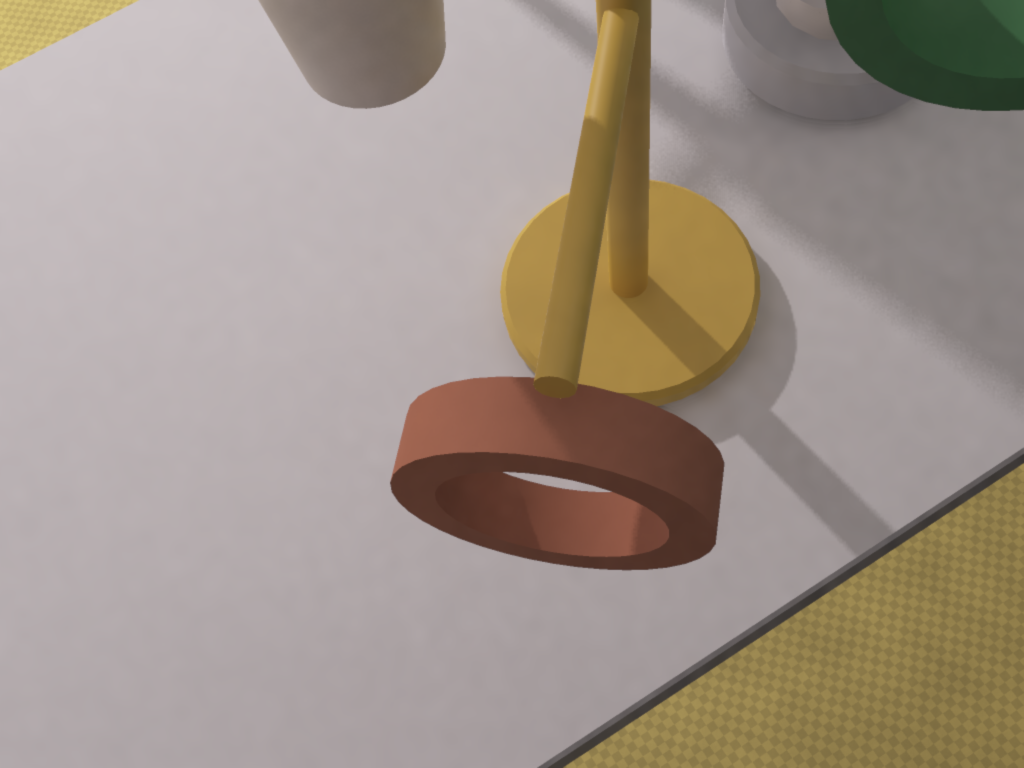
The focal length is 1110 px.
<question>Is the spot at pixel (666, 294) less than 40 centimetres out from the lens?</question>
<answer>no</answer>
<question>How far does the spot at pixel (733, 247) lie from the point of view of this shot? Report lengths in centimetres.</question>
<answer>about 54.3 centimetres</answer>
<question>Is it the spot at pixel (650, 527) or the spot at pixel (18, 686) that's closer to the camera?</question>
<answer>the spot at pixel (650, 527)</answer>
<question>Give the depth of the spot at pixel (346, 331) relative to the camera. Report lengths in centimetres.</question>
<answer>about 56.1 centimetres</answer>
